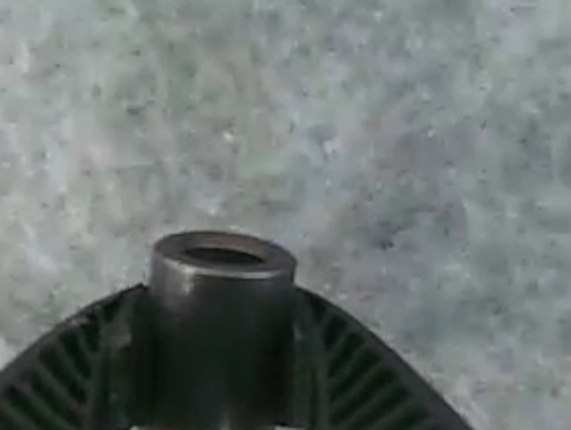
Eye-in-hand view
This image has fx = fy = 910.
If I'm looking through this camera, how far away is the dark sleeve near 212,382?

11.6 cm

From the camera's point of view, which is nearer: pixel 85,402 or pixel 356,168?

Pixel 85,402

Has pixel 174,416 got more than 20 cm of space between it and the camera? True or false?

False

